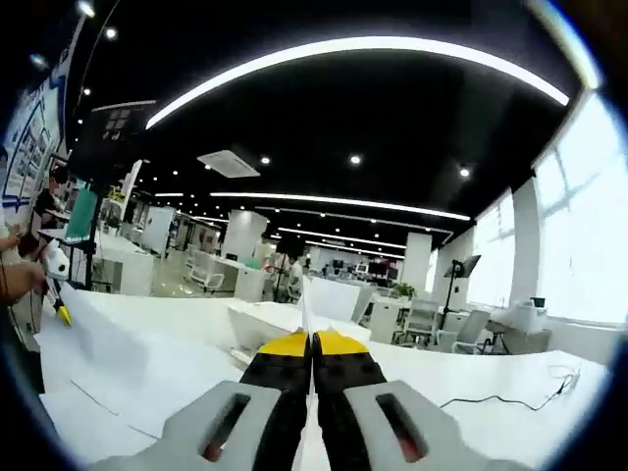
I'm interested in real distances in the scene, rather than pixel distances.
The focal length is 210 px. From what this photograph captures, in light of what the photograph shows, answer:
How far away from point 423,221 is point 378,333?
10.412 ft

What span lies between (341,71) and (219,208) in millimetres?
4459

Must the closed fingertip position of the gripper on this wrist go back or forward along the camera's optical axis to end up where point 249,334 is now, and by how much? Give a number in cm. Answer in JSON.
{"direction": "forward", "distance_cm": 43.3}

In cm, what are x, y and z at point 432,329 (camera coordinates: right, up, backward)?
(177.3, -134.6, -247.2)

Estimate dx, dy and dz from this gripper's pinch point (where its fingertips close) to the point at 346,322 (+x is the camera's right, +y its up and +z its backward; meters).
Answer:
(0.116, -0.255, -0.584)

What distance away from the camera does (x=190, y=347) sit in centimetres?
47.3

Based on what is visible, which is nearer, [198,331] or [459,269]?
[198,331]

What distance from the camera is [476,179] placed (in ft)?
8.250

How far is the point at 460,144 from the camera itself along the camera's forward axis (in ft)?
6.580

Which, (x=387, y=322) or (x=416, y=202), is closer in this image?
(x=387, y=322)

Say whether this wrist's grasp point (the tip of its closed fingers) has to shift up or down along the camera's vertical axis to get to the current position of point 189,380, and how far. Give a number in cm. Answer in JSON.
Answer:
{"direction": "down", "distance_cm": 26.6}

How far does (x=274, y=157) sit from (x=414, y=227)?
12.279 feet

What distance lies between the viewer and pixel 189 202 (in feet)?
16.002

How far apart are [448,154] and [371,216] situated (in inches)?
102.24

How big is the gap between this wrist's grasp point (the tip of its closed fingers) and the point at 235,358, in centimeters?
54.3

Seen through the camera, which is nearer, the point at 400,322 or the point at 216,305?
the point at 216,305

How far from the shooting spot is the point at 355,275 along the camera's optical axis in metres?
4.648

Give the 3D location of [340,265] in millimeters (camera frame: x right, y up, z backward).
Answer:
(634, -625, -4717)

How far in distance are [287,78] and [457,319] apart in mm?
3736

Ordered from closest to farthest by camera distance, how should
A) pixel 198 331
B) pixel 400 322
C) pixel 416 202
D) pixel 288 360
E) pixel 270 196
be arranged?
pixel 288 360 → pixel 198 331 → pixel 400 322 → pixel 416 202 → pixel 270 196

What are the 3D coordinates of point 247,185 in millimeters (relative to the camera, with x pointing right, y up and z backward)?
(-1578, 1280, -4763)

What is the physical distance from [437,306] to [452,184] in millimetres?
2077

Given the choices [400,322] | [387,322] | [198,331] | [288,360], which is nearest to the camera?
[288,360]

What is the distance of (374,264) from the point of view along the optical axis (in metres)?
4.688

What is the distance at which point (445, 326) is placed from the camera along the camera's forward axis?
2.257 m

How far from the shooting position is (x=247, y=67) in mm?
1288

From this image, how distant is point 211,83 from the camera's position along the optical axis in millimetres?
1477
